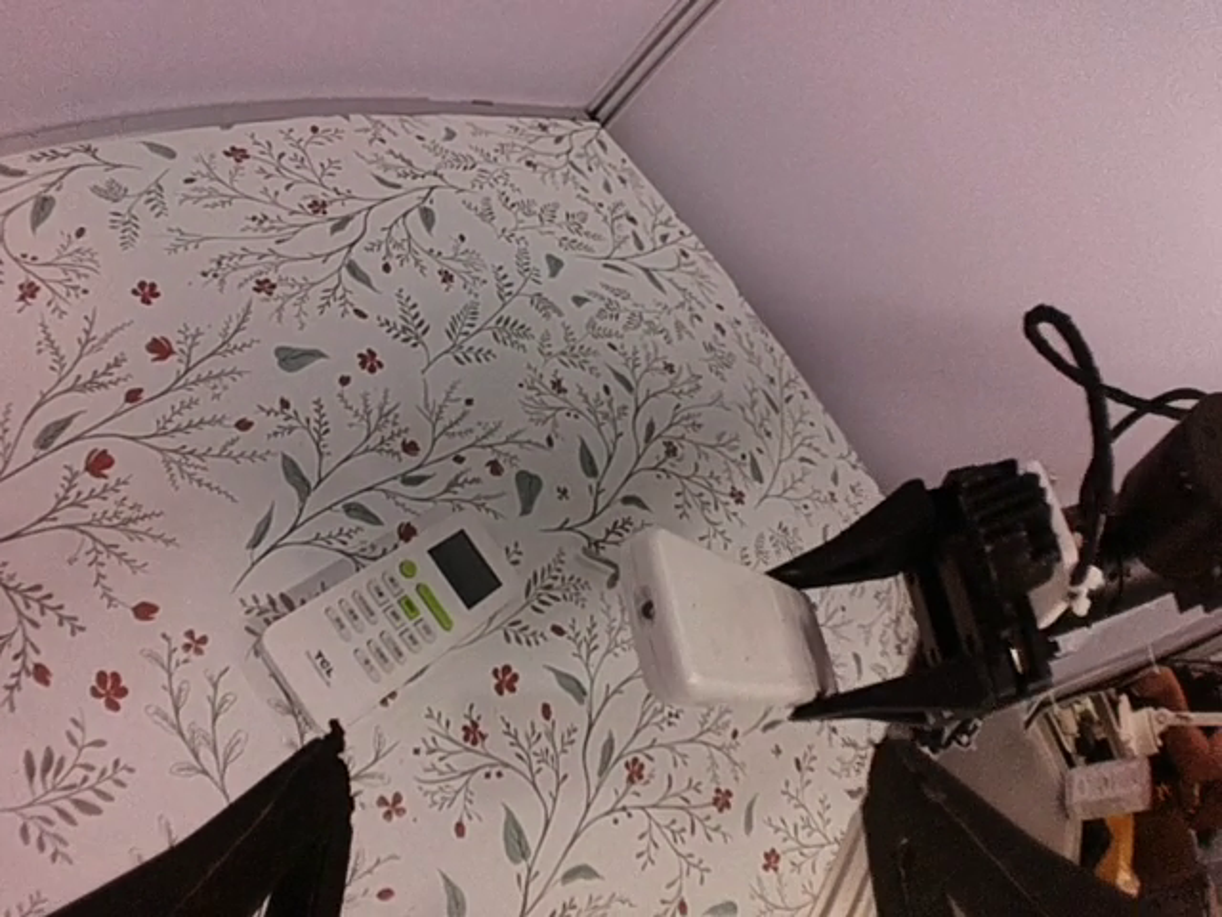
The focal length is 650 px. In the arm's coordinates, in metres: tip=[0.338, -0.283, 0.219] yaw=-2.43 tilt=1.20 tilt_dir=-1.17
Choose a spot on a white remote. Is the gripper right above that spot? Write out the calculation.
White remote: pixel (363, 621)
Where the gripper would land: (300, 811)
Offset right in the picture ~ 0.011 m
Offset up in the picture ~ 0.091 m
Picture right, in the arm's axes = (cos(yaw), sin(yaw)) = (cos(-2.43), sin(-2.43)) = (-0.757, -0.653)
Picture up, in the arm's axes = (-sin(yaw), cos(yaw)) = (0.653, -0.757)
Move = offset right * picture right + offset up * picture up = 0.011 * (-0.757, -0.653) + 0.091 * (0.653, -0.757) = (0.051, -0.076) m
New position = tip + move = (0.338, -0.283) + (0.051, -0.076) = (0.389, -0.359) m
Length of the move = sqrt(0.051**2 + (-0.076)**2) = 0.092 m
Lined up (within 0.02 m)? 0.092 >= 0.02, so no
